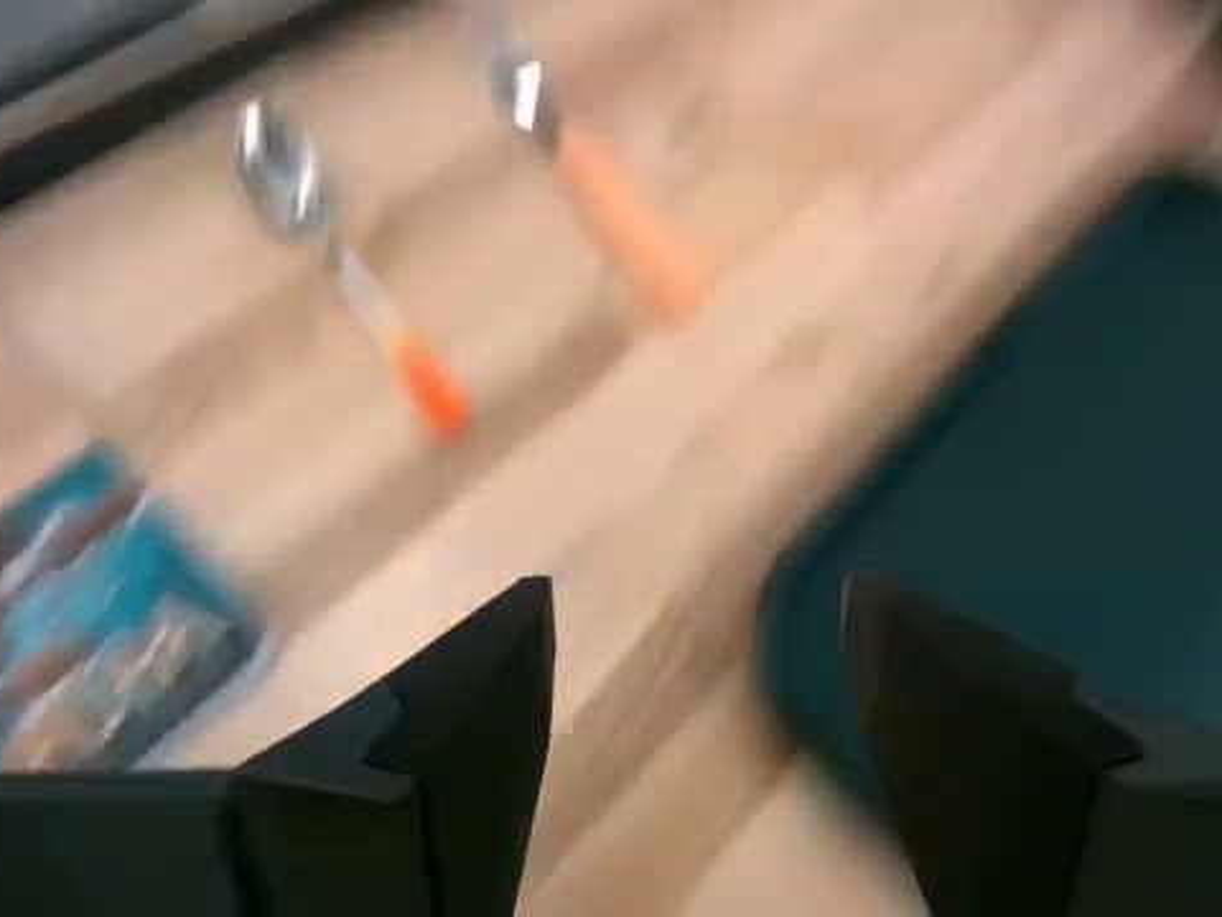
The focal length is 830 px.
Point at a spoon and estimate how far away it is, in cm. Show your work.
Location: (283, 169)
Edge pixels: (242, 106), (443, 439)
Size in pixels = √((443 - 242)² + (439 - 106)²) = 389 px
Physical size ≈ 18.3 cm
Distance = focal length × physical size / size in pixels = 830 × 18.3 / 389 = 39.0 cm
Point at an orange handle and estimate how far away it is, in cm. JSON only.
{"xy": [660, 263], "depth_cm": 41.1}
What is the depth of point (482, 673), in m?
0.076
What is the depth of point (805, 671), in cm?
34.9
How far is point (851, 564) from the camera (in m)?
0.372
